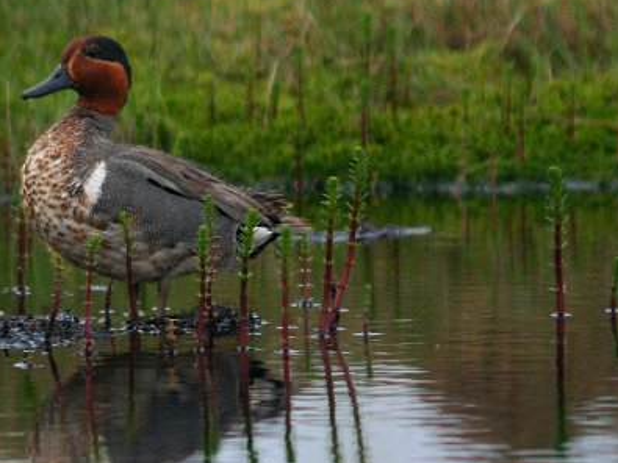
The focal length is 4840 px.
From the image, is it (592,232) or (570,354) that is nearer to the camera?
(570,354)

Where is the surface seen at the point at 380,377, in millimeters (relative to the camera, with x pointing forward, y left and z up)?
(17729, -264, -536)

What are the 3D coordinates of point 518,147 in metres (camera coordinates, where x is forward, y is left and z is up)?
(31.68, -1.37, 0.55)

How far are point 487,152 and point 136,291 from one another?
11285mm

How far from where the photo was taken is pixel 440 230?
89.1ft

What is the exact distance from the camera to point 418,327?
20.1 metres

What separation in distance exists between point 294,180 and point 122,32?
3606mm

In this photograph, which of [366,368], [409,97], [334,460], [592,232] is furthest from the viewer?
[409,97]

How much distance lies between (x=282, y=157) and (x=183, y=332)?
11356 mm

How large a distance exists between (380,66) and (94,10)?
2.96 m

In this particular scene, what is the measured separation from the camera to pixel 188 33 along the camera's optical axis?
3467 centimetres

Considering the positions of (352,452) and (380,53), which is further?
(380,53)

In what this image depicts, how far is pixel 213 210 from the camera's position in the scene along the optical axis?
18.9m

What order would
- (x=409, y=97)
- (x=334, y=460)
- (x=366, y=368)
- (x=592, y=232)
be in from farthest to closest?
(x=409, y=97), (x=592, y=232), (x=366, y=368), (x=334, y=460)

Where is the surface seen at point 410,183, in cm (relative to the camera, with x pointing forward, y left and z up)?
(3198, -67, 31)

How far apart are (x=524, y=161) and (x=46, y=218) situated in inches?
442

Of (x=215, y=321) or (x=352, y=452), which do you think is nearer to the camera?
(x=352, y=452)

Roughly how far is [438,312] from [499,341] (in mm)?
1868

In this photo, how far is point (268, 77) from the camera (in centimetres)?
3356

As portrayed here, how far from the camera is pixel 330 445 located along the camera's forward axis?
50.4 feet

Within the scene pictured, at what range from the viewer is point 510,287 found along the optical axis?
22.2 meters

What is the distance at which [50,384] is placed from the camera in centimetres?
1796

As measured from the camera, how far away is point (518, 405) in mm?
16350
